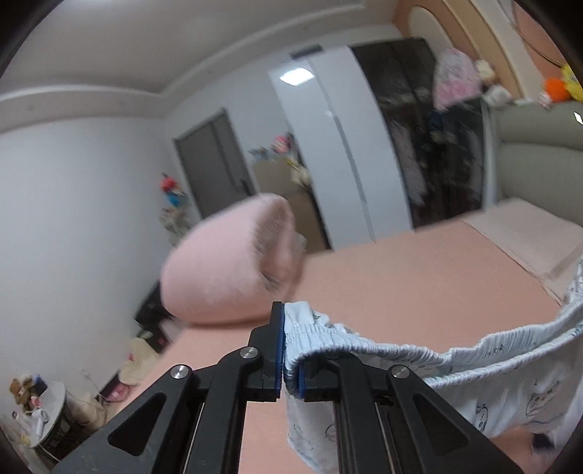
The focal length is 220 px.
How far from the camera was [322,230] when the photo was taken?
2.13 metres

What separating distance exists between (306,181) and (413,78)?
4.802 ft

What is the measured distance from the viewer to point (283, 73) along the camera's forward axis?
1.58 metres

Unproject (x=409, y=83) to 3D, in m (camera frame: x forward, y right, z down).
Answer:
(1.369, 1.075, -1.469)

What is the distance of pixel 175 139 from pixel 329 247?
249.2 cm

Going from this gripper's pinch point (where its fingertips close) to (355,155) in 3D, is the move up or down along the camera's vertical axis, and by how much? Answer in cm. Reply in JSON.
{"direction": "up", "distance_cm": 83.2}

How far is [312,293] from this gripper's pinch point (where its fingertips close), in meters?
0.84

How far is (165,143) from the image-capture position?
8.084 ft

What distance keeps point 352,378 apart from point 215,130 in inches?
114.60

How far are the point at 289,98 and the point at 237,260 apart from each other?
1.64 m

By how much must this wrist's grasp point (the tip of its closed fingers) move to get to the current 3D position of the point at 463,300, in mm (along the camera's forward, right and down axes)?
(405, 551, 132)

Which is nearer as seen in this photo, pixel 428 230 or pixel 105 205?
pixel 428 230

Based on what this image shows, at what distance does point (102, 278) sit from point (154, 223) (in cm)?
91.0

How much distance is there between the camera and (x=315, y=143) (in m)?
1.78

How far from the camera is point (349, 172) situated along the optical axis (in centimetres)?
181.6

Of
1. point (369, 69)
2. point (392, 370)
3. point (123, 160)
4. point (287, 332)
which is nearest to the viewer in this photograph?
point (392, 370)

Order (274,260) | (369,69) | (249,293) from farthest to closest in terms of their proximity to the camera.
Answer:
1. (369,69)
2. (274,260)
3. (249,293)

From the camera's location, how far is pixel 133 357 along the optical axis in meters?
1.43

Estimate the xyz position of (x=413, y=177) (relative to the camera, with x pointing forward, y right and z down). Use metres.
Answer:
(1.717, 1.112, -0.632)

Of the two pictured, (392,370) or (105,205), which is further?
(105,205)

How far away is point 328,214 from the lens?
2016mm

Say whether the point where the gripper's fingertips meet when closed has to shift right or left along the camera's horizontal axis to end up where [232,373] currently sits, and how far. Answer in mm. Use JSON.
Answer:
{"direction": "left", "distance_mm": 19}

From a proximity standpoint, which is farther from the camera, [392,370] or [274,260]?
[274,260]

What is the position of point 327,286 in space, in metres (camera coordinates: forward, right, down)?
(0.959, 0.165, 0.168)

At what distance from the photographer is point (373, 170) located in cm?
175.7

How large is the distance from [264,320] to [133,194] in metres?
2.09

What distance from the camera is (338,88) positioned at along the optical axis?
5.027ft
